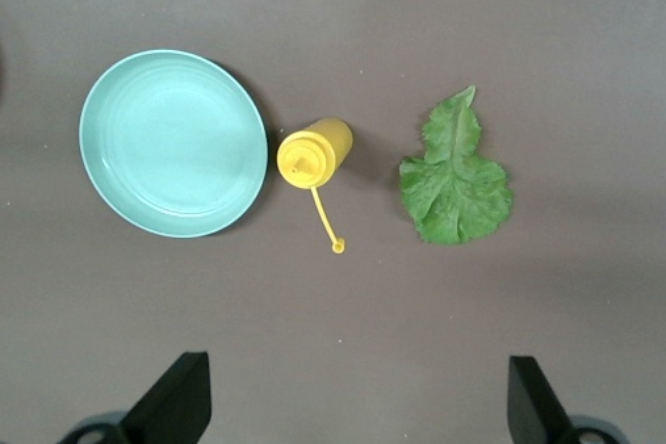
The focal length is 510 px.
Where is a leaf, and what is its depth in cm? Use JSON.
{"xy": [456, 175], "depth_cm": 54.2}
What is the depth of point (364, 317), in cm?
59.4
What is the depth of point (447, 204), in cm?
55.1
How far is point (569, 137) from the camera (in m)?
0.540
